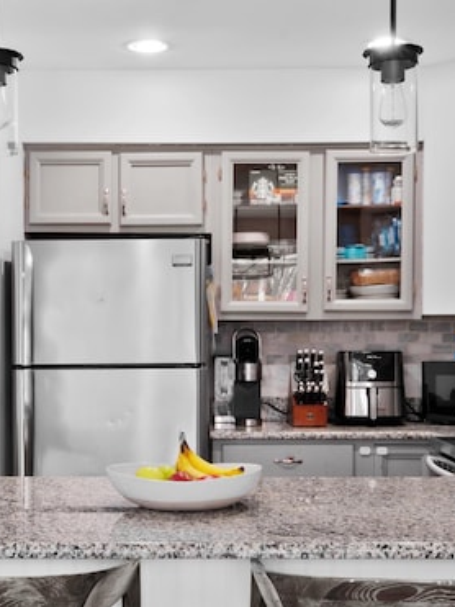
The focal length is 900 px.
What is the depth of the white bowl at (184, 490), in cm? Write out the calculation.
Opposite edges: (109, 482), (260, 482)
True span ≈ 30.5 cm
Span in pixels = 260 - 109 = 151 px
Depth = focal length · true span / span in pixels = 900 · 30.5 / 151 = 181.8 cm
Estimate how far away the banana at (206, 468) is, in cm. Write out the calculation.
Opposite edges: (178, 435), (242, 473)
True span ≈ 16.3 cm
Span in pixels = √((242 - 178)² + (473 - 435)²) = 74 px
Depth = focal length · true span / span in pixels = 900 · 16.3 / 74 = 198.2 cm
